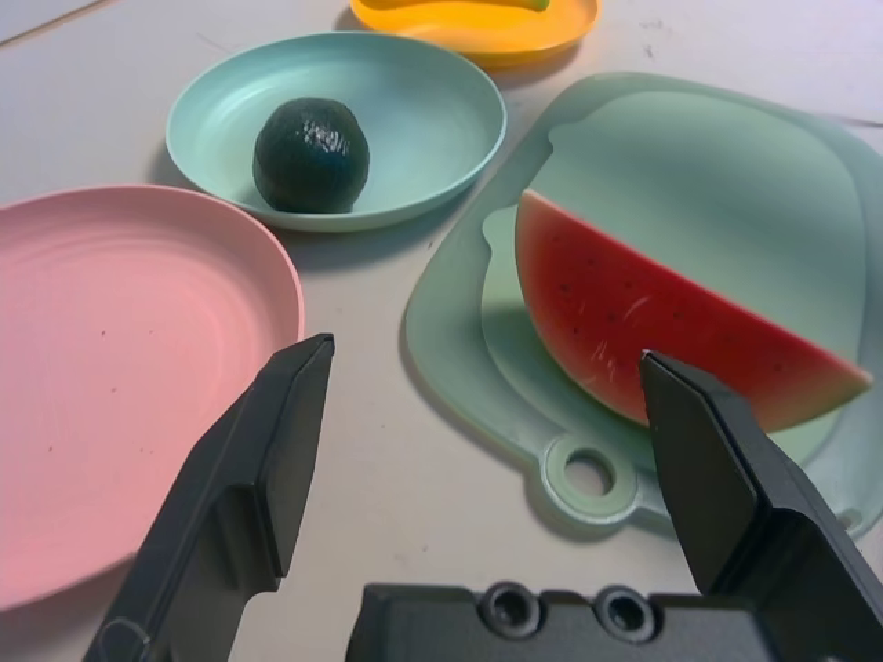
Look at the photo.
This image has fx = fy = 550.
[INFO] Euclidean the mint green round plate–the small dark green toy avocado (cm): 12.3
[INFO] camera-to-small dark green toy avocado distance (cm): 25.8
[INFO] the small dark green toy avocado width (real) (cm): 5.6
